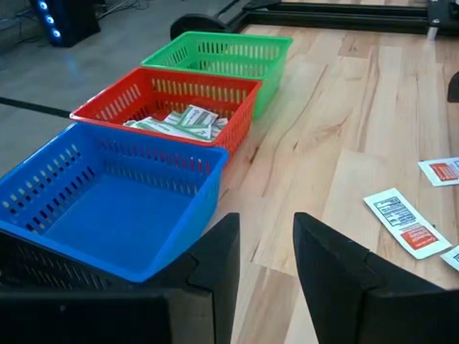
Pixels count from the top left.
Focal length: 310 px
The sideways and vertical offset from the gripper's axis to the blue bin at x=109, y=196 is 129 millimeters left and 59 millimeters down.
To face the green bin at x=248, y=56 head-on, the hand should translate 1 millimeter left and 63 millimeters up.
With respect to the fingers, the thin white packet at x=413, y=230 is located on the right.
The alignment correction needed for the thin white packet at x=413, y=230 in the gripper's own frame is 120 millimeters right and 63 millimeters down.
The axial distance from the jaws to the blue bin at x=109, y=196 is 160 millimeters.
